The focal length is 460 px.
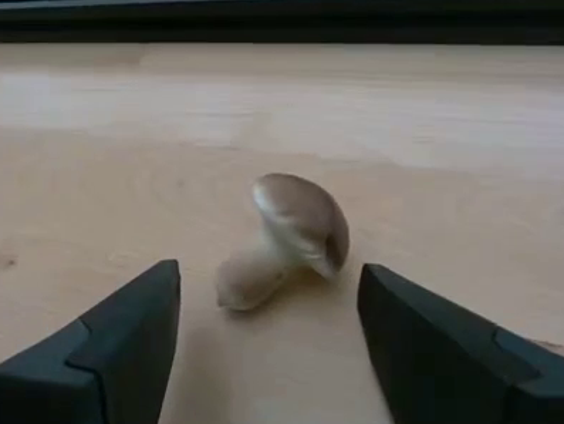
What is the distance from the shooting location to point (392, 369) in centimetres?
9.3

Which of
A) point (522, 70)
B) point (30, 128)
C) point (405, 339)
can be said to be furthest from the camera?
point (30, 128)

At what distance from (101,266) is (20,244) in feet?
0.111

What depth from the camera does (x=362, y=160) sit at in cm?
14.3

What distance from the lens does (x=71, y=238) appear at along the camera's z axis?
0.456 ft

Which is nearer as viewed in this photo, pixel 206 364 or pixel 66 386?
pixel 66 386

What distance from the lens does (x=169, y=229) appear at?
0.444 feet

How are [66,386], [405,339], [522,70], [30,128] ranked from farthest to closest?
[30,128] → [522,70] → [405,339] → [66,386]

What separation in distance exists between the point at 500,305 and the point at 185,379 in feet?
0.240

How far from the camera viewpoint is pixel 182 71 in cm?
19.0

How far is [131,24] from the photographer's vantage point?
0.219 meters

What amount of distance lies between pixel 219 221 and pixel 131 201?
33 millimetres

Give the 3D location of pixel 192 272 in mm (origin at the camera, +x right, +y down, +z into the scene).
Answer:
(-25, 16, 125)

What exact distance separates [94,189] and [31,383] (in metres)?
0.123

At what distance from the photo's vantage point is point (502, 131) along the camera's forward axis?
142 mm

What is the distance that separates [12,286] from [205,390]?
0.070 m

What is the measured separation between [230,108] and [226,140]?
1.7 cm

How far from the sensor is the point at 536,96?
149 mm

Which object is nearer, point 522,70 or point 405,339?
point 405,339

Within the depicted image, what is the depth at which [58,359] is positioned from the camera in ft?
0.192

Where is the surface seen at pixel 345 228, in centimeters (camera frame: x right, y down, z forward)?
(1.5, 0.4, 11.6)

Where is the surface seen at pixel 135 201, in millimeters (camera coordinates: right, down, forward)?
(-48, -3, 145)

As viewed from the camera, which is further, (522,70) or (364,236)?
(522,70)
